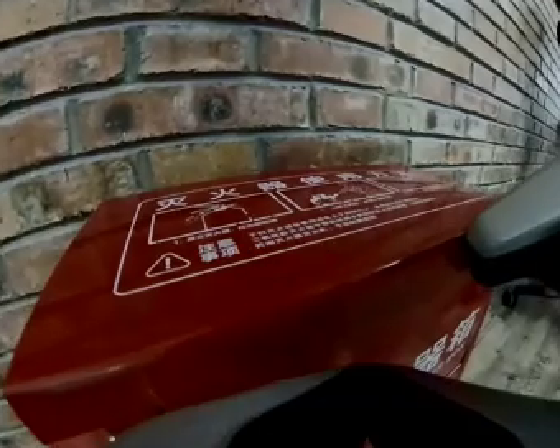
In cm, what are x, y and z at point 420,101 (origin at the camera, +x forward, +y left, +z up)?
(34.7, -21.9, 21.2)

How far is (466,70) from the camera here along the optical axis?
366 mm

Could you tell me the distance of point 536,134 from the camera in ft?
1.963

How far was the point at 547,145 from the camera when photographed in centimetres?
69.3

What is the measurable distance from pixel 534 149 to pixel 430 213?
1.023 meters

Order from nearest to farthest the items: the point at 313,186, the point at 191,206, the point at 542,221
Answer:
the point at 542,221 → the point at 191,206 → the point at 313,186

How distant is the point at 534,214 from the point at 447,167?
425mm

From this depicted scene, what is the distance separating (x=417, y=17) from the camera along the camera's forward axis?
29.5cm

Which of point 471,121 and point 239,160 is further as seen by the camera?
point 471,121

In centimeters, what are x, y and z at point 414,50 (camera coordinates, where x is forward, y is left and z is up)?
(31.2, -18.9, 28.2)

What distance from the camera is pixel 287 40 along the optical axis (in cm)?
25.4

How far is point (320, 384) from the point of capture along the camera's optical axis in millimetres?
77

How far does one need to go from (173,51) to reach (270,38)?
10.0 cm

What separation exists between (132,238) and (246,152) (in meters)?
0.163

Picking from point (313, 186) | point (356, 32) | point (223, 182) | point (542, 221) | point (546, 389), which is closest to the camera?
point (542, 221)

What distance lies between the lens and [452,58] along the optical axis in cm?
34.5

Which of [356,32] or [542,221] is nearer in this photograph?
[542,221]

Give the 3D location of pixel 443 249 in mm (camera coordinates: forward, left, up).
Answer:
(114, -88, -13)

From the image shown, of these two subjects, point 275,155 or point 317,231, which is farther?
point 275,155

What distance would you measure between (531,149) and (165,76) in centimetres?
109.7

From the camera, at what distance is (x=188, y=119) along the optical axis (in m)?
0.248

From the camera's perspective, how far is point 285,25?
0.247 meters

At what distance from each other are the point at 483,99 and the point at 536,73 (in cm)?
46.5
